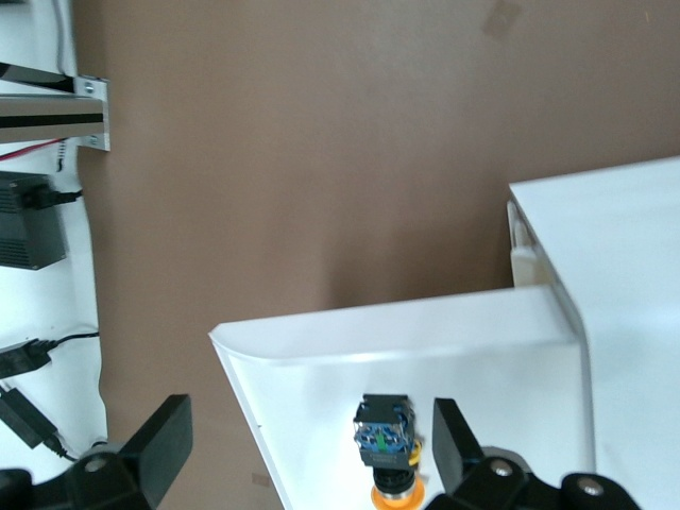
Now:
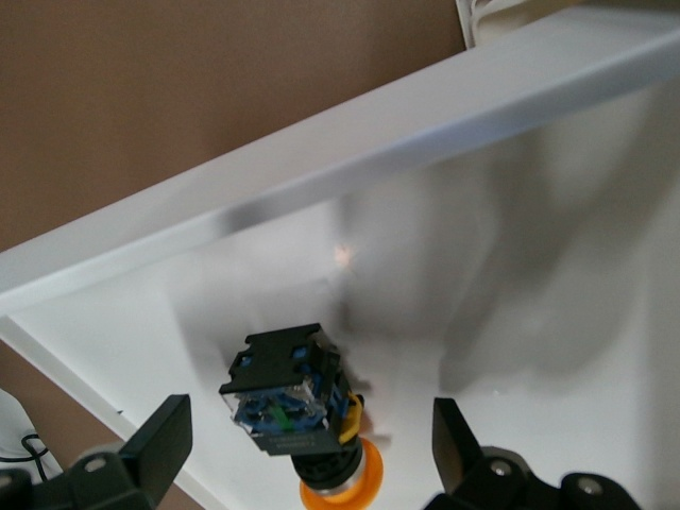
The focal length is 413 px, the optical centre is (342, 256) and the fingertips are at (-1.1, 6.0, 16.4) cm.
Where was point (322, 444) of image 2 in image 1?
[400, 463]
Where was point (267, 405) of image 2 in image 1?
[375, 432]
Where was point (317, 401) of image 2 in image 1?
[404, 435]
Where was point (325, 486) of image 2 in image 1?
[391, 491]
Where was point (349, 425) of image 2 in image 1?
[414, 456]
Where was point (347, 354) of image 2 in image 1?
[418, 416]
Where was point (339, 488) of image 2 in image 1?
[398, 495]
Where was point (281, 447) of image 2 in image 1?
[374, 461]
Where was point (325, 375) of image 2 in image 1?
[408, 423]
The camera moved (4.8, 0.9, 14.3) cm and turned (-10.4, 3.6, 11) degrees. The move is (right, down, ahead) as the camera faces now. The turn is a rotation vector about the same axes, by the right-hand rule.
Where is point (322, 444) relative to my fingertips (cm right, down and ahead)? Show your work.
Same point in image 1: (400, 463)
Lens distortion: small
Without the rotation = (400, 463) rotated by (10.4, -3.6, -11) degrees = (399, 364)
Parallax in y = 364 − 444 = -80 px
Pixels from centre = 364 − 256 = 108 px
Depth = (focal length × move down − pixels from centre × move ahead) ÷ parallax = (413 × 0.9 − 108 × 14.3) ÷ (-80) = (371.7 − 1544.4) ÷ (-80) = -1172.7 ÷ (-80) = 14.7 cm
Right of the camera = (x − centre x) × depth ÷ focal length = (322 − 342) × 14.7 ÷ 413 = -0.7 cm
Down from the camera = (y − centre y) × depth ÷ focal length = (444 − 256) × 14.7 ÷ 413 = 6.7 cm
Offset = (right, down, depth) − fingertips = (-0.7, 6.7, 14.7) − (-1.1, 6.0, 16.4) = (0.4, 0.7, -1.7) cm
Would the fingertips close on that exact spot? yes
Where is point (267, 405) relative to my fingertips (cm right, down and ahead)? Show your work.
Same point in image 1: (375, 432)
Lens distortion: small
Without the rotation = (375, 432) rotated by (10.4, -3.6, -11) degrees = (372, 342)
Parallax in x = 372 − 267 = 105 px
Pixels from centre = 372 − 342 = 30 px
Depth = (focal length × move right − pixels from centre × move ahead) ÷ parallax = (413 × 4.8 − 30 × 14.3) ÷ 105 = (1982.4 − 429) ÷ 105 = 1553.4 ÷ 105 = 14.8 cm
Right of the camera = (x − centre x) × depth ÷ focal length = (267 − 342) × 14.8 ÷ 413 = -2.7 cm
Down from the camera = (y − centre y) × depth ÷ focal length = (405 − 256) × 14.8 ÷ 413 = 5.3 cm
Offset = (right, down, depth) − fingertips = (-2.7, 5.3, 14.8) − (-1.1, 6.0, 16.4) = (-1.6, -0.7, -1.6) cm
Would the fingertips close on that exact spot? yes
